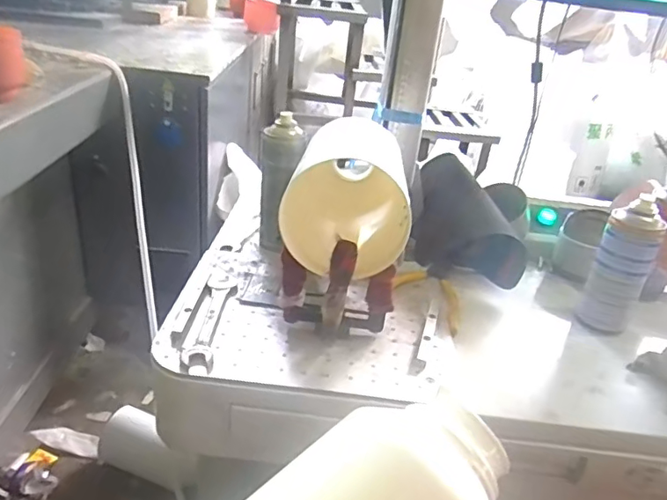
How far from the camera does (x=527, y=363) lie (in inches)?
25.58

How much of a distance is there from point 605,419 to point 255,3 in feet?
6.347

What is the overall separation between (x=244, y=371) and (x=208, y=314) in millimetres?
109

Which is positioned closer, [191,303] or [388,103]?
[191,303]

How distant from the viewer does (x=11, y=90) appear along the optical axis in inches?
36.64

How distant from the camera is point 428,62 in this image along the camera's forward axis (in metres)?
0.767

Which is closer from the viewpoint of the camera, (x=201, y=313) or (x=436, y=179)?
(x=201, y=313)

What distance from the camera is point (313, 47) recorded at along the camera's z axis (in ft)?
8.188

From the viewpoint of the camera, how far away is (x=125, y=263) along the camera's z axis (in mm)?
1722

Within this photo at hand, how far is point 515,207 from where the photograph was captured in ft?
2.740

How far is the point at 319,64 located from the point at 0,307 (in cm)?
194.6

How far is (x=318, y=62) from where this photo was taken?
2563 mm

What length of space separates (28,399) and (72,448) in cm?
16.9

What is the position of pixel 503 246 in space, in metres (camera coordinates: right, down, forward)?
(0.254, -0.006, 0.799)

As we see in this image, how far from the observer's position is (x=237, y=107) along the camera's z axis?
1760 millimetres

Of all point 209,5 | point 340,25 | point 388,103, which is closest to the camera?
point 388,103

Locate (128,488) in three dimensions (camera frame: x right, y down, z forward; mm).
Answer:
(-503, 587, 1315)

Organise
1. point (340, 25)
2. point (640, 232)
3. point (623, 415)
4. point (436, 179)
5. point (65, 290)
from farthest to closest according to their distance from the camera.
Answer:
point (340, 25) → point (65, 290) → point (436, 179) → point (640, 232) → point (623, 415)

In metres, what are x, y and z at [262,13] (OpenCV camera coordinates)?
(-0.273, -0.910, 2.064)

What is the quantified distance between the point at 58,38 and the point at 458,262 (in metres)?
1.414

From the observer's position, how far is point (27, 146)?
851mm

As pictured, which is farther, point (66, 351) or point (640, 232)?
point (66, 351)

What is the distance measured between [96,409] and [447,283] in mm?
1162
